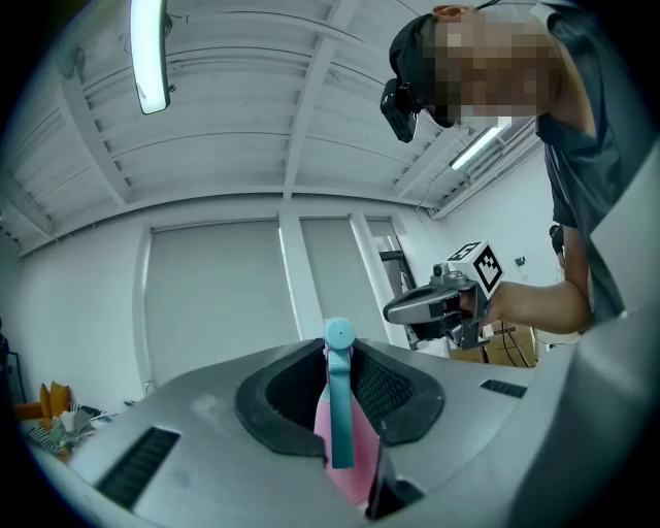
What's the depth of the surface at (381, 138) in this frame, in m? Approximately 1.273 m
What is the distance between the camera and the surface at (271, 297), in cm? Approximately 135.4 cm
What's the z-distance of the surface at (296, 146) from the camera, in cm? Approximately 109.6 cm
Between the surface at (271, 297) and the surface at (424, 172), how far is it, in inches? Approximately 88.6 in
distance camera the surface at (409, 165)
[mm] Approximately 1668 mm
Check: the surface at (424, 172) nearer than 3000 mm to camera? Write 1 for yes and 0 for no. 1
